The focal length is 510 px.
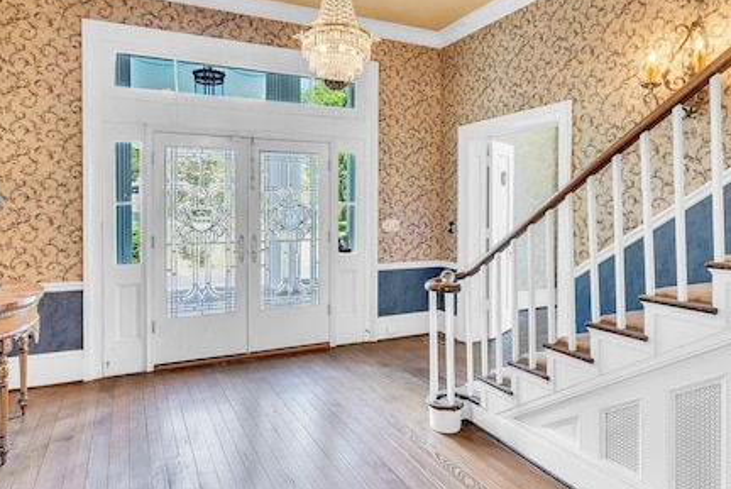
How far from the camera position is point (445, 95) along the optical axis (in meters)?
5.24

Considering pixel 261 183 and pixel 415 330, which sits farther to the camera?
pixel 415 330

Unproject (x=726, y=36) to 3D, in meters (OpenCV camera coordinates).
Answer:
(2.03, -1.17, 2.72)

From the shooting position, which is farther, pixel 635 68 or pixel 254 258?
pixel 254 258

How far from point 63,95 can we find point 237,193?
1.50m

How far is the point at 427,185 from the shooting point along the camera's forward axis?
17.4 feet

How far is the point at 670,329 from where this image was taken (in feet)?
6.47

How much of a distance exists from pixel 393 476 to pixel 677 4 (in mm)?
3178

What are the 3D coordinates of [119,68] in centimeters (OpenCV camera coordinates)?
(-197, -142, 403)

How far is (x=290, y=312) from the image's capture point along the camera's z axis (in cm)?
478

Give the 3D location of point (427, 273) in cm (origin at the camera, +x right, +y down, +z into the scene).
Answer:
(66, 29, 540)

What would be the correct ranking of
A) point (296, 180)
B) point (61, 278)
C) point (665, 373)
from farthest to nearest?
point (296, 180), point (61, 278), point (665, 373)

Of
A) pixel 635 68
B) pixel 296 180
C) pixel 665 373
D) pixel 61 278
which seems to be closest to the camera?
pixel 665 373

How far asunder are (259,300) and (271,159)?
1267mm

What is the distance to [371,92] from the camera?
4905 millimetres

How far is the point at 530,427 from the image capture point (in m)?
2.79

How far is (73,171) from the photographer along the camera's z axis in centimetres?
395

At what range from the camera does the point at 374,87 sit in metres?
4.91

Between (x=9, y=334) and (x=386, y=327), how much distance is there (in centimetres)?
325

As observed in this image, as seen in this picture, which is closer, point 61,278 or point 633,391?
point 633,391

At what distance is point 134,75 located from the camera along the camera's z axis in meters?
4.09

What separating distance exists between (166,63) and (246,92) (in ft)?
2.22

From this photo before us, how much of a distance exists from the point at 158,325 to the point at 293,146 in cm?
191
